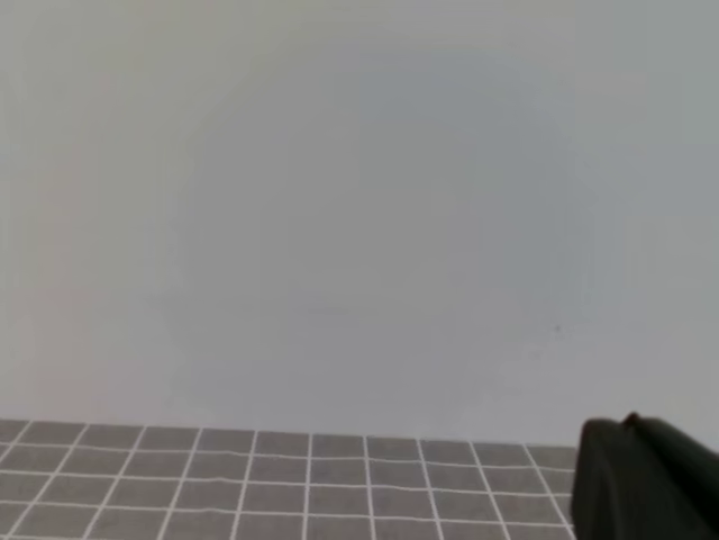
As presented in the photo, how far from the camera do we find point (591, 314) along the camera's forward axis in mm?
605

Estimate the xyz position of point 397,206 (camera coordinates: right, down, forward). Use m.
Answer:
(0.041, -0.070, 0.565)

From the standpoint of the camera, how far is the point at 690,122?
21.82 inches

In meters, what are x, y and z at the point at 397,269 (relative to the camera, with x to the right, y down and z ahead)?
(0.043, -0.018, 0.584)

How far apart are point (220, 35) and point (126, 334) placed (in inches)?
10.34

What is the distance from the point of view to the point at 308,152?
54.8 cm

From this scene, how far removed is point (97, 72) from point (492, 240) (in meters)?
0.342

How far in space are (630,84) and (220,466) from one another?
0.453 metres

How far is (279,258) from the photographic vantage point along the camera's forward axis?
0.577 meters

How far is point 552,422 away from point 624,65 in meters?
0.316

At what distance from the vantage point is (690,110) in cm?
55.2

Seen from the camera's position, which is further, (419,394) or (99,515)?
(419,394)

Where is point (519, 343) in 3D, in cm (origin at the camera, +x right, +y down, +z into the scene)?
(15.4, 4.7, 61.2)

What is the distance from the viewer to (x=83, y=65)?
20.69 inches

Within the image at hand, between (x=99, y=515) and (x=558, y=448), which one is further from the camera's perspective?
(x=558, y=448)

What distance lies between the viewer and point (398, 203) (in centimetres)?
56.5

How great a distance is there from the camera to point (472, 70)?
53.2 centimetres

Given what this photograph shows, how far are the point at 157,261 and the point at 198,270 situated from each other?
0.112 ft

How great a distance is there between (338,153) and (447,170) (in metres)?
0.090

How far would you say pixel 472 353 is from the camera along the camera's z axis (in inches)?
24.15
